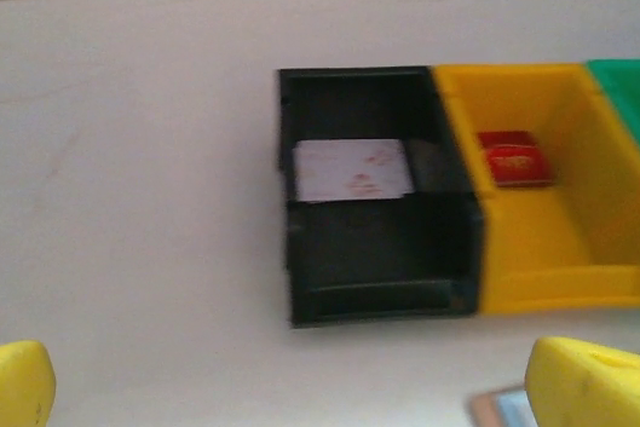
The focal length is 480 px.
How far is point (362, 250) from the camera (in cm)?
35.1
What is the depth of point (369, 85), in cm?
36.3
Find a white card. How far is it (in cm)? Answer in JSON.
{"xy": [352, 169], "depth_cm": 39.0}
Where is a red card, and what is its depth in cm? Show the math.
Location: (514, 157)
Opposite edges: (512, 130), (518, 187)
Size in pixels = √((518 − 512)² + (187 − 130)²) = 57 px
Physical size ≈ 5.0 cm
Distance = focal length × physical size ÷ size in pixels = 480 × 5.0 ÷ 57 = 42.1 cm
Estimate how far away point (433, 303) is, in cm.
29.3
